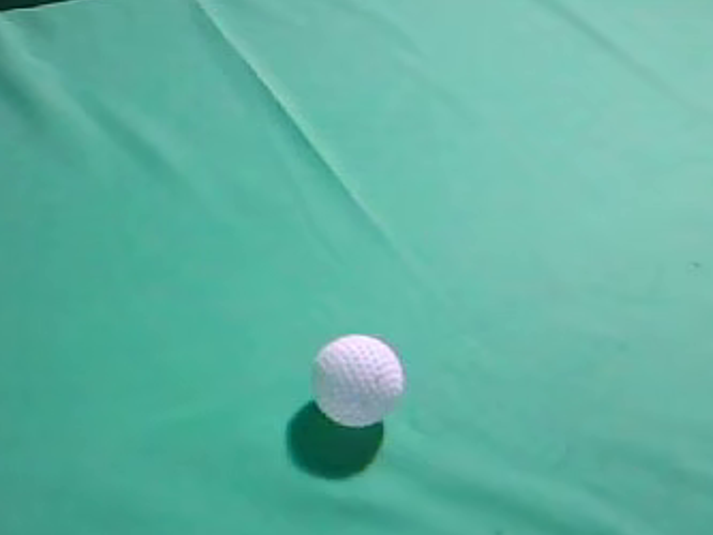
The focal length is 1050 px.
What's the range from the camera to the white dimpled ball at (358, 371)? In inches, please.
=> It's about 17.2 inches away.
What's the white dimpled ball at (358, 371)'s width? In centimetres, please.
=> The white dimpled ball at (358, 371): about 3.8 centimetres.
